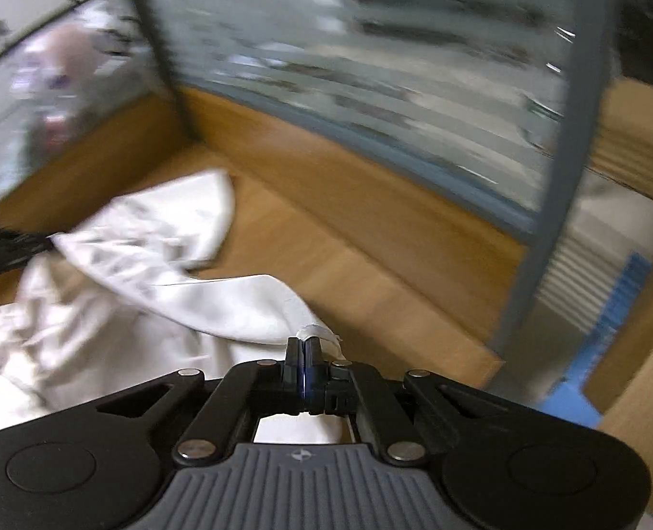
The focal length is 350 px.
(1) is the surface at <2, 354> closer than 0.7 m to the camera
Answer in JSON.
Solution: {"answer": true}
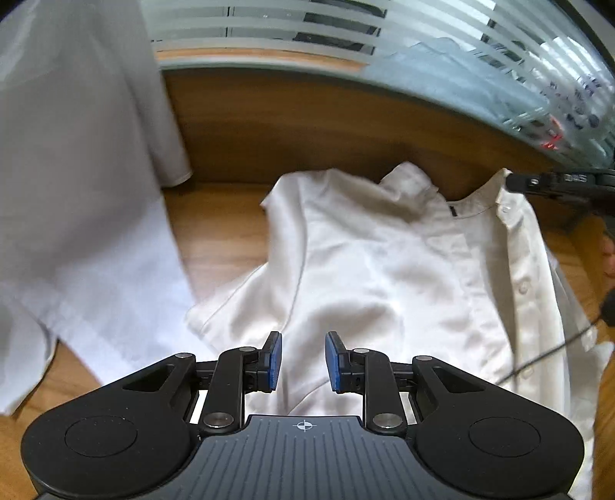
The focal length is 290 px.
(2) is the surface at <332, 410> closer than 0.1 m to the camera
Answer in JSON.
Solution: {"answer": false}
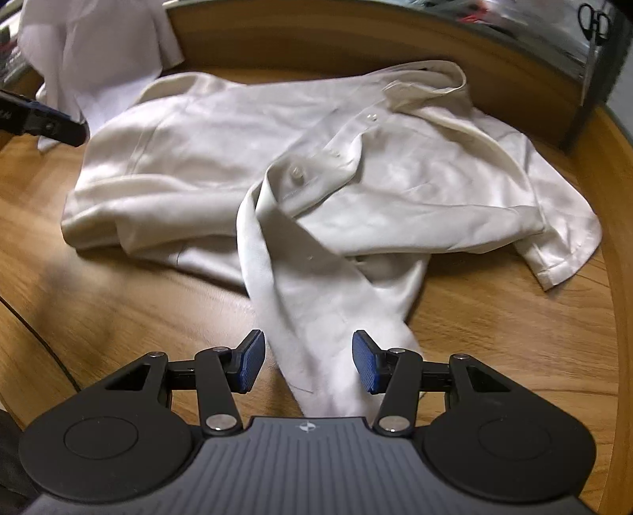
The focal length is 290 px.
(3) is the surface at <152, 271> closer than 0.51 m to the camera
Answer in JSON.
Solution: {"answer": true}
